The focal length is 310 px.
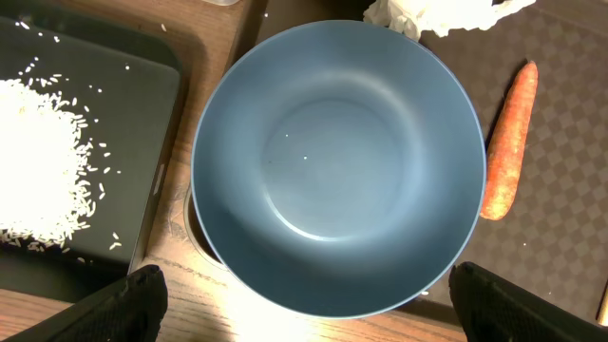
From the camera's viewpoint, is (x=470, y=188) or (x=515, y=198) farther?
(x=515, y=198)

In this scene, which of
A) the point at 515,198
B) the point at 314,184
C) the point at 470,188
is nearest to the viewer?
the point at 470,188

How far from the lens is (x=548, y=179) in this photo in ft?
0.90

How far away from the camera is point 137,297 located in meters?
0.08

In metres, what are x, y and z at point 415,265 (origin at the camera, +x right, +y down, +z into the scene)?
(0.080, 0.069, 0.226)

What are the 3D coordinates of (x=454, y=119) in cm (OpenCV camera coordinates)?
(10.7, -3.8, 22.2)

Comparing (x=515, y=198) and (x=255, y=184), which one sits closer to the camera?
(x=255, y=184)

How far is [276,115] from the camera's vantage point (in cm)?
24.2

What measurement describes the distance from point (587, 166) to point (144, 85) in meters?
0.39

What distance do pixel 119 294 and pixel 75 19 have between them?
0.23 m

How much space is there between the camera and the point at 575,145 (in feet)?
0.90

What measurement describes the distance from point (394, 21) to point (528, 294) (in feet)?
0.73

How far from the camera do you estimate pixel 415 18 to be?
236 mm

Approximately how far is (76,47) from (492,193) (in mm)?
339

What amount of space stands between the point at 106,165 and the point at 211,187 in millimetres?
93

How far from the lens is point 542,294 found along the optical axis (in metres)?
0.28

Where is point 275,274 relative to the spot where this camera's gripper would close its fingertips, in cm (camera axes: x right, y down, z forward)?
(-2.1, 4.2, 13.1)

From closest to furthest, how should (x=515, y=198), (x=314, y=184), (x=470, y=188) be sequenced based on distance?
(x=470, y=188) → (x=314, y=184) → (x=515, y=198)

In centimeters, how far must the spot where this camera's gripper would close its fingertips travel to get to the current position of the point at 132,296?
4.7

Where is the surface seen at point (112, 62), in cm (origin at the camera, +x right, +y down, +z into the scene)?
(-14.8, -8.3, 23.3)

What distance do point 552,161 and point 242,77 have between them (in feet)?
0.91

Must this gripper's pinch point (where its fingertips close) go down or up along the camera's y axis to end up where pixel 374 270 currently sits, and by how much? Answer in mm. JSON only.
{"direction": "down", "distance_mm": 43}

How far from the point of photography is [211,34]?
0.24 m

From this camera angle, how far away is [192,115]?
0.24 metres

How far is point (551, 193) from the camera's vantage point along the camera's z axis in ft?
0.90

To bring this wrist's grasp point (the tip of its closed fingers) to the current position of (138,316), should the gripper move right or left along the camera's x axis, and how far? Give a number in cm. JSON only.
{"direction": "left", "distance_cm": 4.4}

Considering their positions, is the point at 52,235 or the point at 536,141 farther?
the point at 536,141
